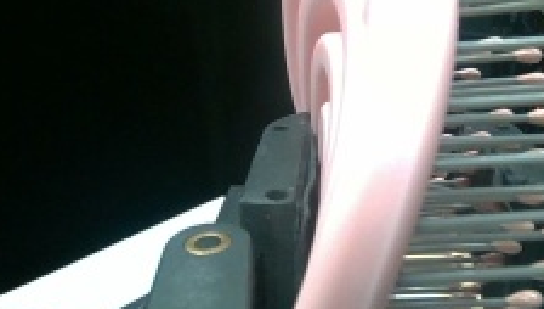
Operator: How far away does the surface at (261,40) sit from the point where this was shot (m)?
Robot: 1.438 metres
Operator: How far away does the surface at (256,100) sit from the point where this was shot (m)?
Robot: 1.481 metres
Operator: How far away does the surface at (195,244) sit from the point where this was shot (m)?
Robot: 0.074 metres
